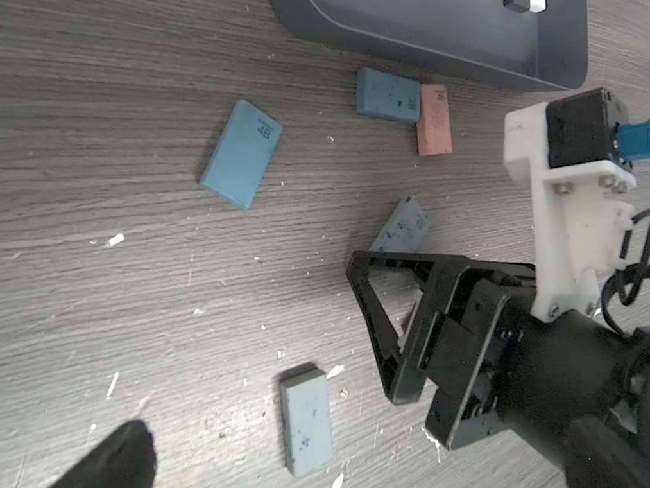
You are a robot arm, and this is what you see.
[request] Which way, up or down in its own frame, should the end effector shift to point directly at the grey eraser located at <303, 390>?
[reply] down
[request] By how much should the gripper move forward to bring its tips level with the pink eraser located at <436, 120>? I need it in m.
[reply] 0.220
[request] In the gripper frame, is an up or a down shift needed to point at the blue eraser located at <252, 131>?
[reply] up
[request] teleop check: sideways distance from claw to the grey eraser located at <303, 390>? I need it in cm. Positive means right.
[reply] -2.5
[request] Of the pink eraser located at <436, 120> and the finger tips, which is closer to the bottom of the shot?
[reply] the finger tips
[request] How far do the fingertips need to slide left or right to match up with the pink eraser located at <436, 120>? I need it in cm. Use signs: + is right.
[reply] 5.8
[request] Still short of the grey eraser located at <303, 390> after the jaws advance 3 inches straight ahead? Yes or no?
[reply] yes
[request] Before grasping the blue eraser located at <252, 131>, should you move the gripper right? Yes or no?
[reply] no
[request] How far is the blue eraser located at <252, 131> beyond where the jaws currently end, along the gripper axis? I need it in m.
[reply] 0.143
